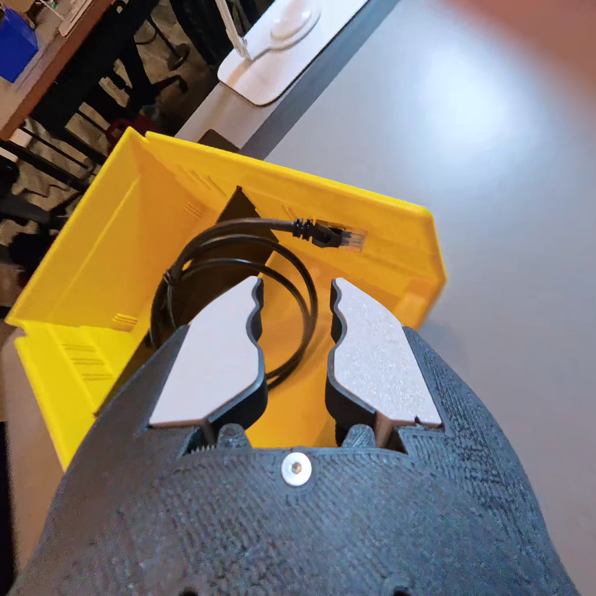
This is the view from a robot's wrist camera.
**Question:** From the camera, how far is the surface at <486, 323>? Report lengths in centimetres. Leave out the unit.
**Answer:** 16.7

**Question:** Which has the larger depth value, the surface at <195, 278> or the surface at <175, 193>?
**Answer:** surface at <175, 193>

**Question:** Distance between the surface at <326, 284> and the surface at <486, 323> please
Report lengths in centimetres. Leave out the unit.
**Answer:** 11.7

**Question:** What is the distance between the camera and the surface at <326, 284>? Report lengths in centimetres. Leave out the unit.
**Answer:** 21.9

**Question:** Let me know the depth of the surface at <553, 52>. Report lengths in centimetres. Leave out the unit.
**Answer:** 19.6

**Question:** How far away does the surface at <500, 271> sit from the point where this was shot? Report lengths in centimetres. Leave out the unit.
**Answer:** 17.1

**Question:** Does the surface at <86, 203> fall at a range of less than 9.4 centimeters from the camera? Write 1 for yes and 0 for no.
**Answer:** 0

